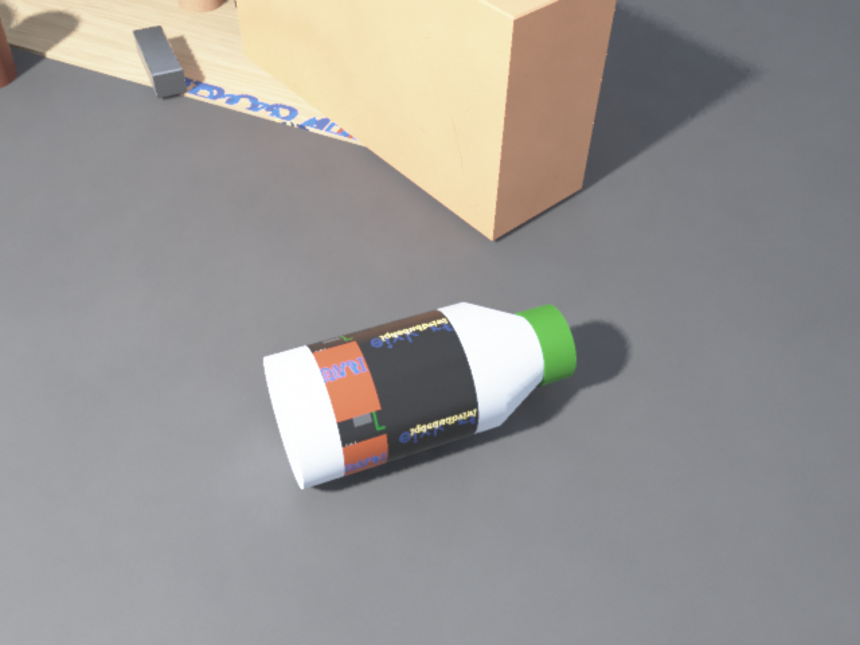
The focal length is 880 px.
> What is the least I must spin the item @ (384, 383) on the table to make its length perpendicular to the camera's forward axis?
approx. 22°
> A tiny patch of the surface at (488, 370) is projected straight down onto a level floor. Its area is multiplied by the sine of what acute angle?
approx. 46°
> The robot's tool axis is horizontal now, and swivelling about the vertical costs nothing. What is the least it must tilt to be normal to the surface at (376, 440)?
approx. 15°
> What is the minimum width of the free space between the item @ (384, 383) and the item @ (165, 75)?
approx. 9.2 in
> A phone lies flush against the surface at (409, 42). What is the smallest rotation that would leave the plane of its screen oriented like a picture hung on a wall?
approx. 0°
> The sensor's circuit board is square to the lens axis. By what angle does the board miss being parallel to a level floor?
approx. 43°
